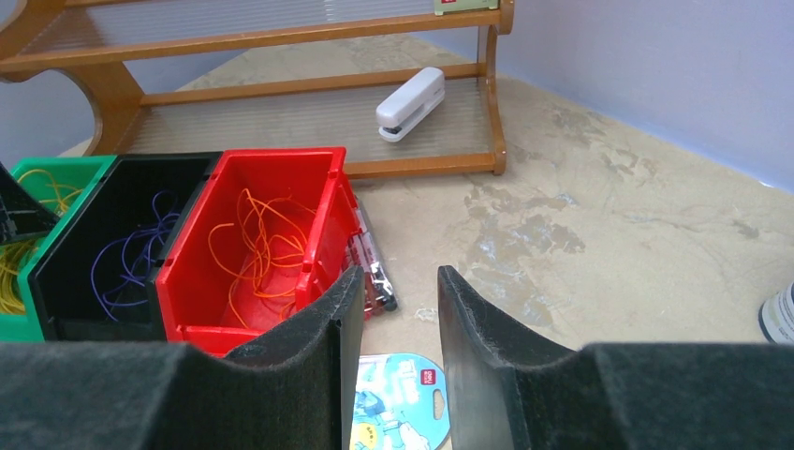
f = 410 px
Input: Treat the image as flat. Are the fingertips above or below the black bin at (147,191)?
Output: The fingertips appear below the black bin at (147,191) in the image.
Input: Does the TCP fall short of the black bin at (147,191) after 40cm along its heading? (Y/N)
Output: N
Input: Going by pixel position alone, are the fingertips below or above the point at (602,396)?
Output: The fingertips appear above the point at (602,396) in the image.
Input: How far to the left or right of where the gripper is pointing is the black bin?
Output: From here, 26.7cm left.
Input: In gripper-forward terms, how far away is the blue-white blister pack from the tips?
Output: Still 2.9cm.
